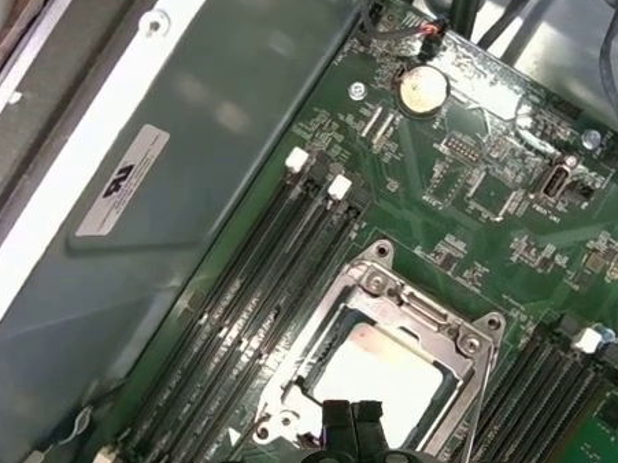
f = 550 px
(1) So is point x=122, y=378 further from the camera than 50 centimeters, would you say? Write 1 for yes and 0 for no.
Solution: 0
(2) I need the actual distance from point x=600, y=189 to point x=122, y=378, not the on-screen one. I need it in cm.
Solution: 22.1
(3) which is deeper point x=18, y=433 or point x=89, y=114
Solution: point x=18, y=433
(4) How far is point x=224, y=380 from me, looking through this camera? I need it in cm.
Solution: 23.7
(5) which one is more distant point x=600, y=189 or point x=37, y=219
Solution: point x=600, y=189
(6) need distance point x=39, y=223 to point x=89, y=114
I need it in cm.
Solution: 2.0
